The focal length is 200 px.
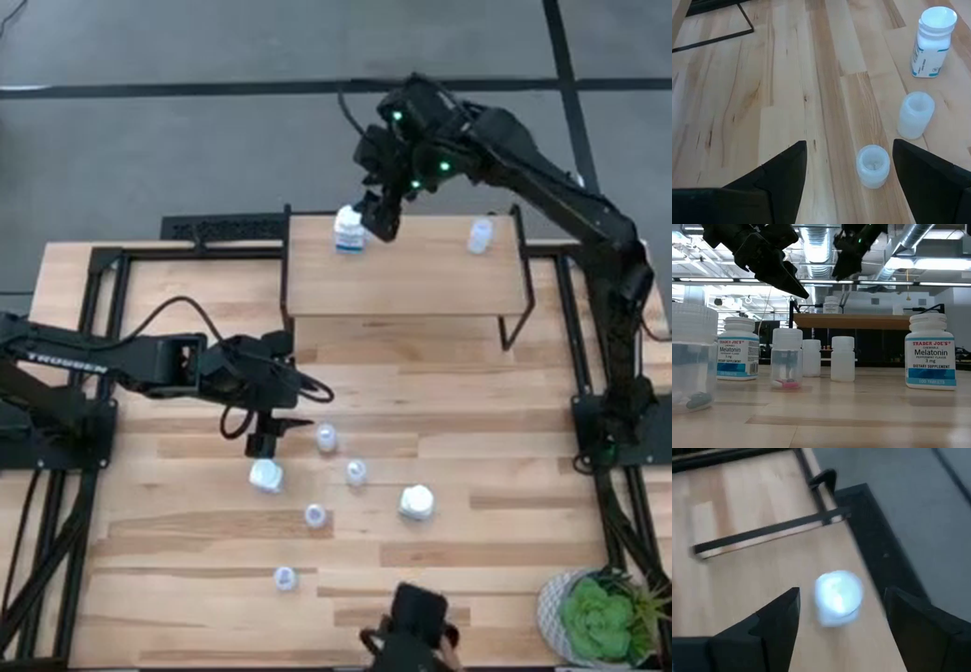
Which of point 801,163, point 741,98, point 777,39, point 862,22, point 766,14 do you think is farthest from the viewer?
point 766,14

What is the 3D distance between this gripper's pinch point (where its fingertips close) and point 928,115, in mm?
130

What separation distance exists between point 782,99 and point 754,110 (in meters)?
0.047

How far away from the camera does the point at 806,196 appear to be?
0.787 ft

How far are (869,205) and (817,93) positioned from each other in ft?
0.568

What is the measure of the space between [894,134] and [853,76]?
11.2cm

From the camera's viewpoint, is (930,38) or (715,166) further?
(715,166)

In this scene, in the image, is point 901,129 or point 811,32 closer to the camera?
point 901,129

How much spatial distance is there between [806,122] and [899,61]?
0.565 feet

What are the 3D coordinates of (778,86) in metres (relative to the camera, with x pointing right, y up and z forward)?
(-0.070, 0.041, 0.336)

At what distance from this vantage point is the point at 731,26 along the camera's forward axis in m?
0.456

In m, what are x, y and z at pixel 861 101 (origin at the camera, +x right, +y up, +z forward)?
(0.058, 0.015, 0.289)

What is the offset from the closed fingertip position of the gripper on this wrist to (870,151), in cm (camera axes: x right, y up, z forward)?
(3.2, -1.7, 8.0)

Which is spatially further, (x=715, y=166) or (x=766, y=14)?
(x=766, y=14)

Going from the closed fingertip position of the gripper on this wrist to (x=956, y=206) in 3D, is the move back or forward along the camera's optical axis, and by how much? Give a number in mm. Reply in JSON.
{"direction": "back", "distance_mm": 51}

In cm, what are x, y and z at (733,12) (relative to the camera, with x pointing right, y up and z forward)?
(-20.7, 23.6, 48.5)

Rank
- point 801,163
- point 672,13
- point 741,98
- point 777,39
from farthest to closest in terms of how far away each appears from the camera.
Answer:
point 777,39, point 741,98, point 672,13, point 801,163

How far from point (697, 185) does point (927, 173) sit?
30.2 centimetres

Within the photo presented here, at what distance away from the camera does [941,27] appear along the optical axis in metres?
0.219

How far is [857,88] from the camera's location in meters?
0.302

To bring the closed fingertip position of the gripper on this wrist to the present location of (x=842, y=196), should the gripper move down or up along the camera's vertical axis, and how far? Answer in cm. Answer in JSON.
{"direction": "down", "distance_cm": 7.7}

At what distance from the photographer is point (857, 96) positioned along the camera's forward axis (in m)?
0.295

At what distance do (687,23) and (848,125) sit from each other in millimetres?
487

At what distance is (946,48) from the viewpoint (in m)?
0.236

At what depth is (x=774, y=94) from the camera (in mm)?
330

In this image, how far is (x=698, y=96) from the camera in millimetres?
365

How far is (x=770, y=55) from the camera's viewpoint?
1.247 ft
